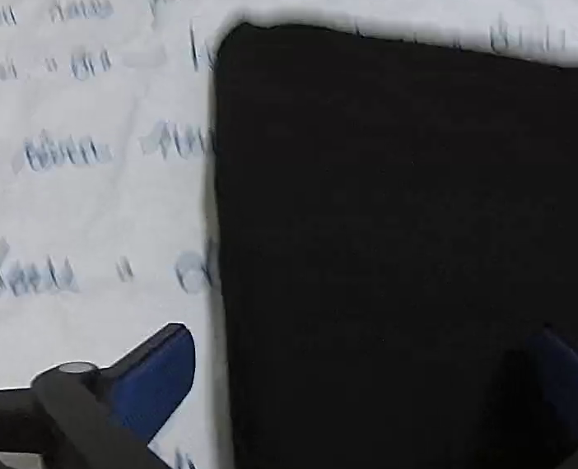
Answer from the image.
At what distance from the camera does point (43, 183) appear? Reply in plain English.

From where the picture was taken, point (43, 183) is about 23.1 cm away.

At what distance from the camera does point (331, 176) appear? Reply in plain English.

From where the picture was taken, point (331, 176) is about 20.0 cm away.

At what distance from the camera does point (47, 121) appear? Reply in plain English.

From where the picture was taken, point (47, 121) is about 25.7 cm away.

